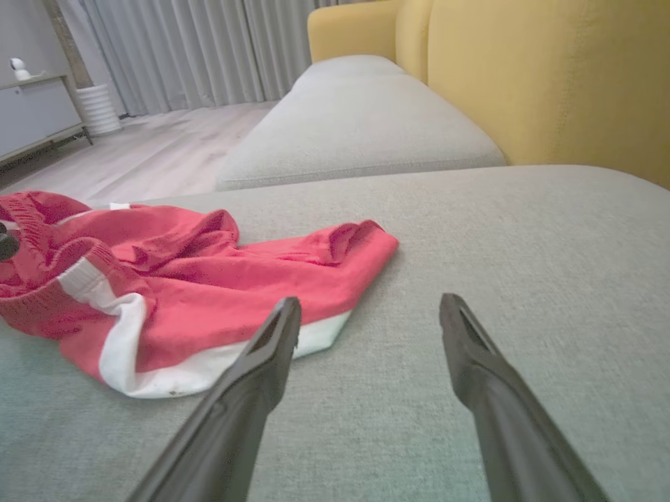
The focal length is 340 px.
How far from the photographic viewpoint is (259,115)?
295.7 cm

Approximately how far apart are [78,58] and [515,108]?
11.641 feet

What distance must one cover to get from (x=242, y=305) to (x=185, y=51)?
13.116 ft

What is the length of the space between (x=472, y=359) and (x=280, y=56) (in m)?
3.875

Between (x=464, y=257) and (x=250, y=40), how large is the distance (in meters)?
3.784

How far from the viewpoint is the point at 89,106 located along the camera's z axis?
2.892m

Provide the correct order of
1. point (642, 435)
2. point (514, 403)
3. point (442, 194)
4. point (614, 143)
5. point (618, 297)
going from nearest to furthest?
point (514, 403) < point (642, 435) < point (618, 297) < point (442, 194) < point (614, 143)

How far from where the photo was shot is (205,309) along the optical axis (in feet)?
0.703

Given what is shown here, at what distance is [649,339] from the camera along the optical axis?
0.175 metres

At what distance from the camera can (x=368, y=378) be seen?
7.12 inches

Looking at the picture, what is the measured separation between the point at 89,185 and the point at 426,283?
215.9cm

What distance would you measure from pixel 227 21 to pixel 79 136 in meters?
1.625

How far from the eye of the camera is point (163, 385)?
0.624ft

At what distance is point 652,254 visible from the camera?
237 millimetres

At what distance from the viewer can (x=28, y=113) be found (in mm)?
2273

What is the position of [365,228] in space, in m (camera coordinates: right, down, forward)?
(0.023, -0.017, 0.262)

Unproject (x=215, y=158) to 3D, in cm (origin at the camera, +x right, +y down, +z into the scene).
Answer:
(-65.9, -50.9, 201.2)

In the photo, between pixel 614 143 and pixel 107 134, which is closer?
pixel 614 143

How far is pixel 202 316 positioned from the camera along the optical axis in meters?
0.210

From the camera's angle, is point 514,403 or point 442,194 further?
point 442,194

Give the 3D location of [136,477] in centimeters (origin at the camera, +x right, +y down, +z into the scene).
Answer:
(-9.3, 10.6, 15.7)

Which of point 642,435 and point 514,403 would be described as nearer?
point 514,403

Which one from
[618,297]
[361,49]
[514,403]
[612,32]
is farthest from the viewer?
[361,49]
